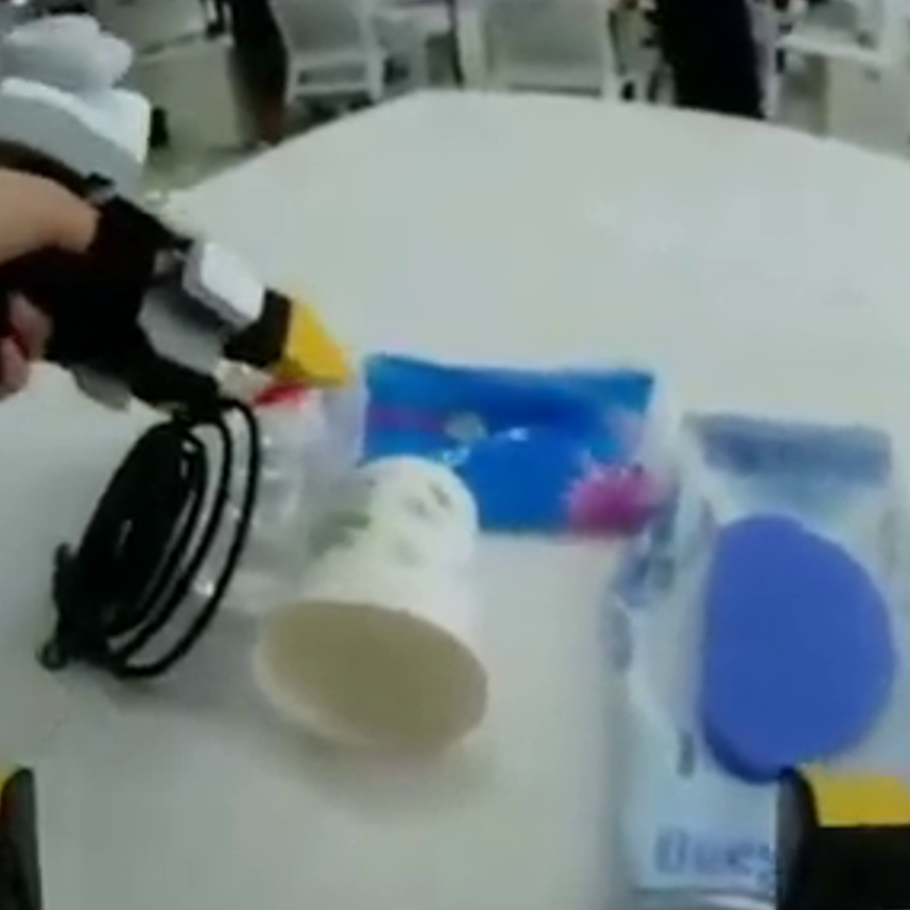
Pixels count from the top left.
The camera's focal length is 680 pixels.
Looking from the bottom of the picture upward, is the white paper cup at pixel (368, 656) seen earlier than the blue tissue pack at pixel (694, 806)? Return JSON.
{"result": "no"}

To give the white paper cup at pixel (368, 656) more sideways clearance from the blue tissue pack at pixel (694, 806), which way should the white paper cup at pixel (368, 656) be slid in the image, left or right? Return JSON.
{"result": "left"}

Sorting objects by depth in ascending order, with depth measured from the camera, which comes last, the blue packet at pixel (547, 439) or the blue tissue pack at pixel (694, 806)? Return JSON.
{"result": "the blue packet"}

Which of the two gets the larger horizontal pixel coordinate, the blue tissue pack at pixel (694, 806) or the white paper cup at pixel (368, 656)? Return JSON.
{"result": "the blue tissue pack"}

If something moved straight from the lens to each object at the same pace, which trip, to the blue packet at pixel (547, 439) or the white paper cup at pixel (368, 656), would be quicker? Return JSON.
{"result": "the white paper cup"}

